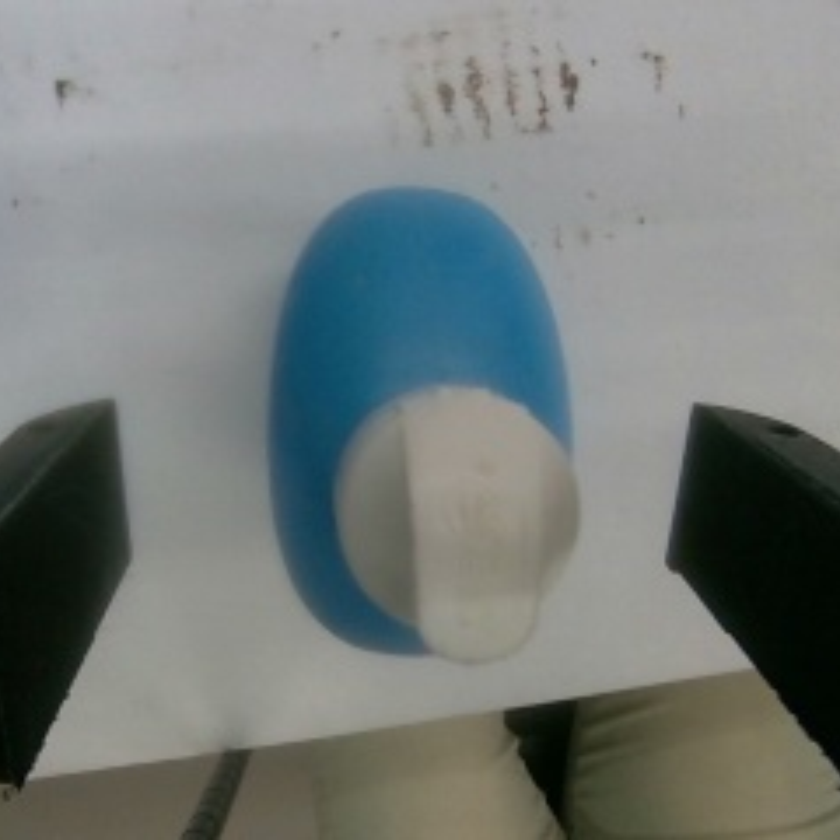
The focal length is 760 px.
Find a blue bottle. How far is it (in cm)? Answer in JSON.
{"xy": [421, 428], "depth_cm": 9.8}
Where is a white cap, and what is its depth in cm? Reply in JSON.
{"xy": [456, 488], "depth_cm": 9.3}
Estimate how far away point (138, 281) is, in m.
0.277
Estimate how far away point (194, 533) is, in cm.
29.2
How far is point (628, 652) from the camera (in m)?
0.310
